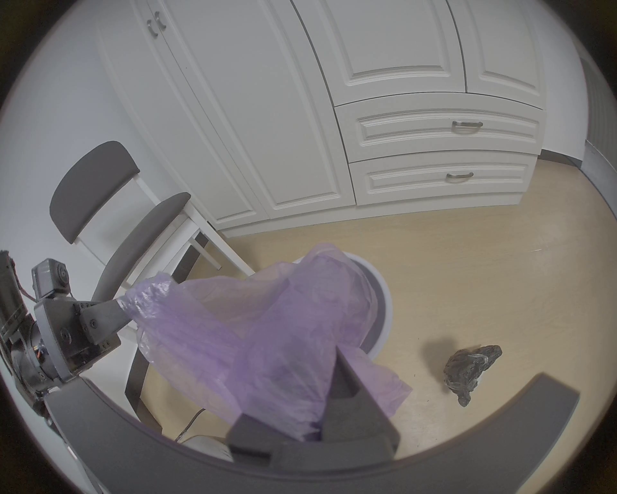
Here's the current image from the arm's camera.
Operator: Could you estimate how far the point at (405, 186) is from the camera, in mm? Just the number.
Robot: 533
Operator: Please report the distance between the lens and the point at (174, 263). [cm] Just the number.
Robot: 82.2
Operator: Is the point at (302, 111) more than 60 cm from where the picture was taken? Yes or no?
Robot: no
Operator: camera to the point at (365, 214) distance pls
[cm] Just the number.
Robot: 67.7
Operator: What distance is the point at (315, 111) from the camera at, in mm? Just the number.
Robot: 400
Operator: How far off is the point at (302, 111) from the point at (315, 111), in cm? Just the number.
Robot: 3.7
